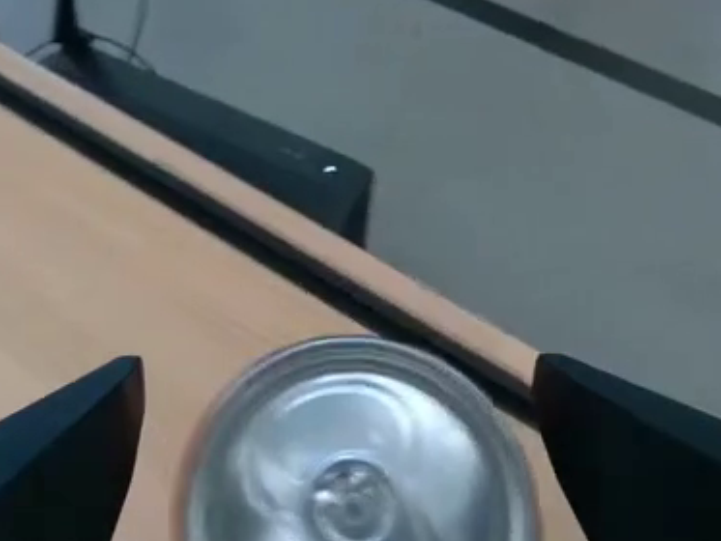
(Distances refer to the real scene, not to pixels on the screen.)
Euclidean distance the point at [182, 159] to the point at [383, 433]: 181 mm
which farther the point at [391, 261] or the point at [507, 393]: the point at [391, 261]
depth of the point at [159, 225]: 253 mm
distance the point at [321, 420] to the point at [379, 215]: 1061 mm
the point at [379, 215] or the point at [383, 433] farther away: the point at [379, 215]
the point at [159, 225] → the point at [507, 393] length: 154 mm
